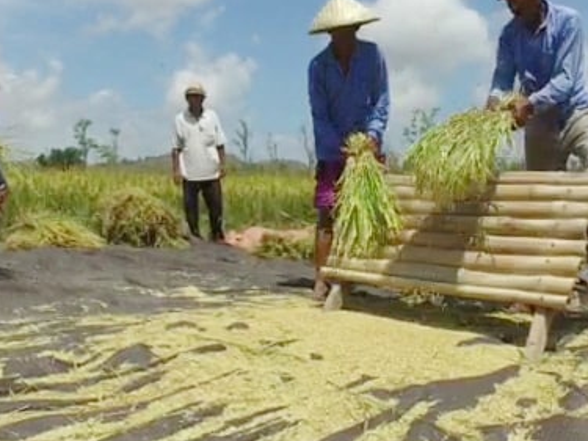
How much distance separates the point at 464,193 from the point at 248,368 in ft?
4.49

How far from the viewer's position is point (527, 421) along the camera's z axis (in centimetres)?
278

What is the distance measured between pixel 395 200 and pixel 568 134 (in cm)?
84

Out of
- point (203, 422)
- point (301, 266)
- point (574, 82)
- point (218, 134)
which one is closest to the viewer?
point (203, 422)

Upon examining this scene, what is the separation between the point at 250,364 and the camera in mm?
3333

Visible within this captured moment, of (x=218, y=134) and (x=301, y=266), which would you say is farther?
(x=218, y=134)

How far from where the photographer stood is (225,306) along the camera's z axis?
4.67 metres

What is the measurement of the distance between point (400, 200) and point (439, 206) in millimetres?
230

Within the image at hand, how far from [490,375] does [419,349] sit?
0.36 m

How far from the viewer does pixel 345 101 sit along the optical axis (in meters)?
4.91

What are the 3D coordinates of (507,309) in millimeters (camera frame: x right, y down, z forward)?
(977, 410, 4422)

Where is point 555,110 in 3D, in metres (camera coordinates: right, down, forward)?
(1.20, -0.50, 4.40)

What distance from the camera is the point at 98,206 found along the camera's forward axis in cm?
860

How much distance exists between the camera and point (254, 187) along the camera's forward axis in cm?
1139

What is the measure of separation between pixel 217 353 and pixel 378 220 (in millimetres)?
1176

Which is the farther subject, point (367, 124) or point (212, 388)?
point (367, 124)

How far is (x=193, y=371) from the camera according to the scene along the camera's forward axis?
3.27 metres

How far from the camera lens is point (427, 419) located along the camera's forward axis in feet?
9.19

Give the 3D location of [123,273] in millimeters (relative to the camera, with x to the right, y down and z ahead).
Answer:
(-1069, 333, 6154)

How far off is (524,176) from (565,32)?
0.70m

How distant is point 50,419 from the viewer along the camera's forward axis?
2854mm

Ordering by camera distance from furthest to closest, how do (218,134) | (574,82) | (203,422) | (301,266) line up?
(218,134), (301,266), (574,82), (203,422)

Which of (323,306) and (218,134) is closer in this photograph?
(323,306)
